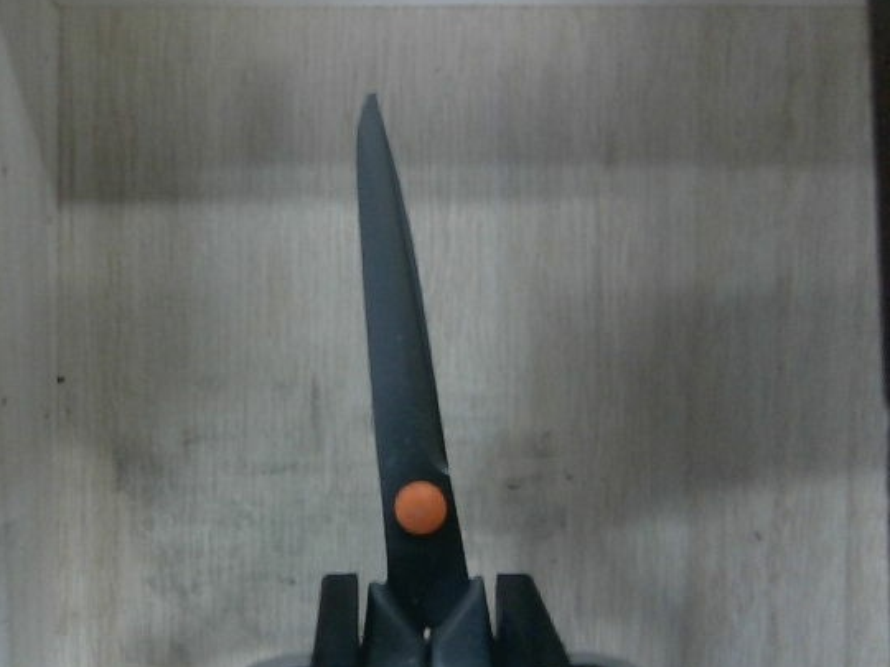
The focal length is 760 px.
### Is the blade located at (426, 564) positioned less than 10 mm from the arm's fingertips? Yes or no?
no

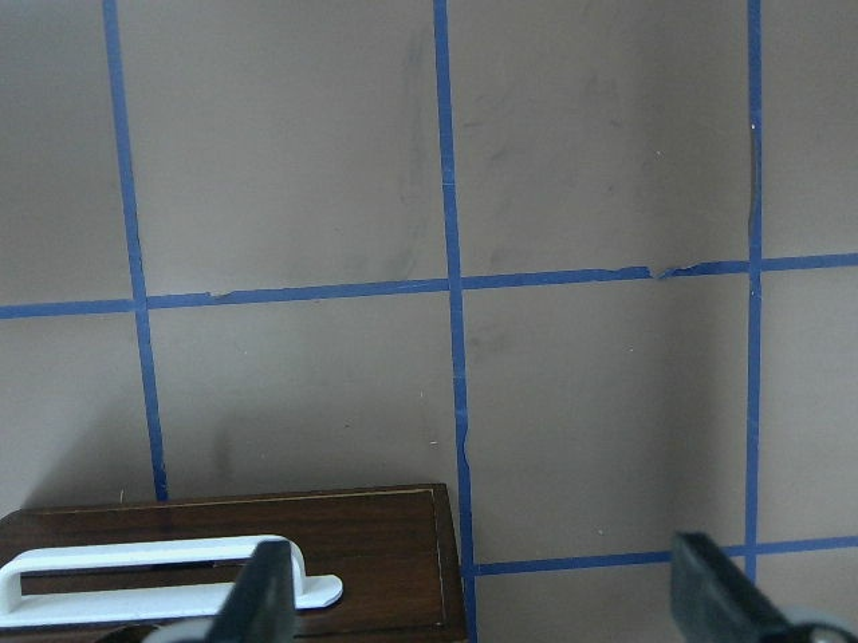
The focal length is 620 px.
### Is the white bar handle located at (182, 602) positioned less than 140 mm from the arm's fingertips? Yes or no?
no

